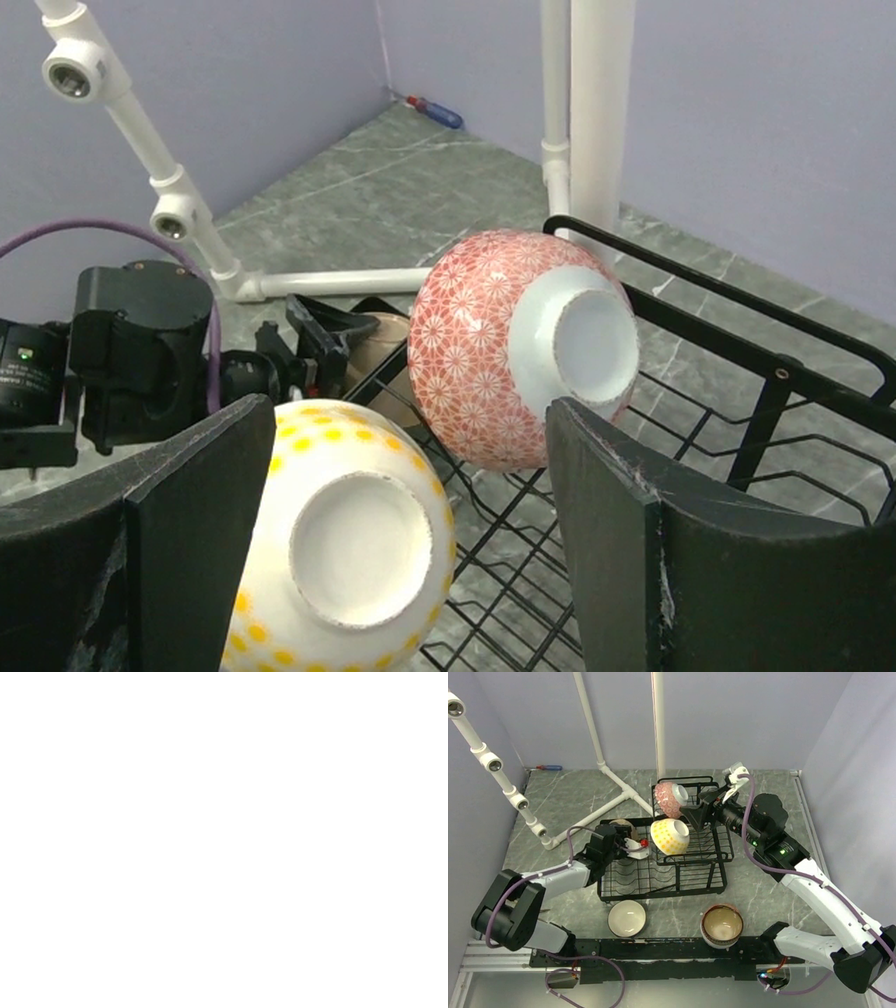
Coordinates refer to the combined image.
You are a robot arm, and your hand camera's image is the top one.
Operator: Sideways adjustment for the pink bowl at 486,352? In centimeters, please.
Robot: 2.7 cm right
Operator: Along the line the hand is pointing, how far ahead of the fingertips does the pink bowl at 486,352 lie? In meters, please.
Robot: about 0.068 m
